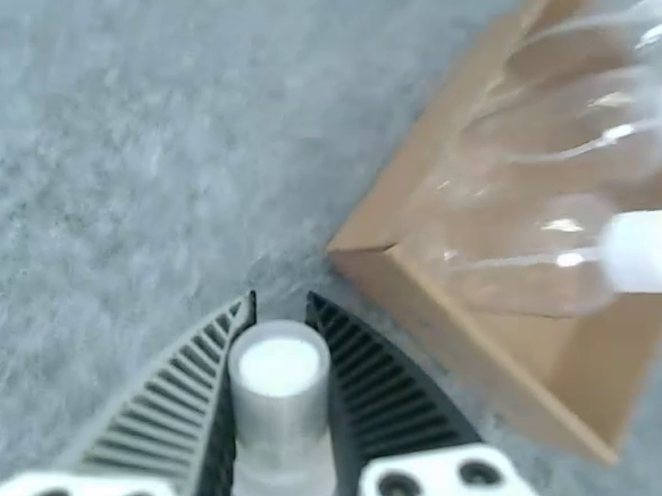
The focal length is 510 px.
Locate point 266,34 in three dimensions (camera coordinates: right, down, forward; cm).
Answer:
(-2.6, -8.4, 20.3)

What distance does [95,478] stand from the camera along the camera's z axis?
73 millimetres

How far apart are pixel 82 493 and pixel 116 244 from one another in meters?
0.12

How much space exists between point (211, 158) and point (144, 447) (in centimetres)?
13.0

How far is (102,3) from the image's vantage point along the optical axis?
0.595ft

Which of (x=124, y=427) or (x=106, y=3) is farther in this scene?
(x=106, y=3)

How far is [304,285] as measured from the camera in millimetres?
206

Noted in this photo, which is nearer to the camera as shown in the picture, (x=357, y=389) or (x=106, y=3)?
(x=357, y=389)

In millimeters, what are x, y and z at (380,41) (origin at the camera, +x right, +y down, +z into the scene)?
(21, -88, 221)

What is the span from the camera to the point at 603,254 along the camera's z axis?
151 mm

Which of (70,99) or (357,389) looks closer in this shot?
(357,389)

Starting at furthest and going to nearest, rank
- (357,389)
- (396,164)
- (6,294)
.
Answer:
1. (396,164)
2. (6,294)
3. (357,389)

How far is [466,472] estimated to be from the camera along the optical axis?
7.7 centimetres

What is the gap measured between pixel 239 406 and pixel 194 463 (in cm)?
2.0

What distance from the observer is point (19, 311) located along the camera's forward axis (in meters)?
0.17

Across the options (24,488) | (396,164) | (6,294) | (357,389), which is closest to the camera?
(24,488)

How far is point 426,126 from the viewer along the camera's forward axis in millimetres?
218

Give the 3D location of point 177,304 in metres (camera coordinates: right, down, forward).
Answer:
(-0.056, 0.021, 0.187)

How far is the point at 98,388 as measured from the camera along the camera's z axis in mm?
177

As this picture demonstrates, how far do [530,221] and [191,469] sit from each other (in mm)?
140

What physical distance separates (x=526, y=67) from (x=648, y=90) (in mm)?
78

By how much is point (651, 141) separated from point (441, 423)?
136mm

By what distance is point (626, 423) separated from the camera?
8.46 inches
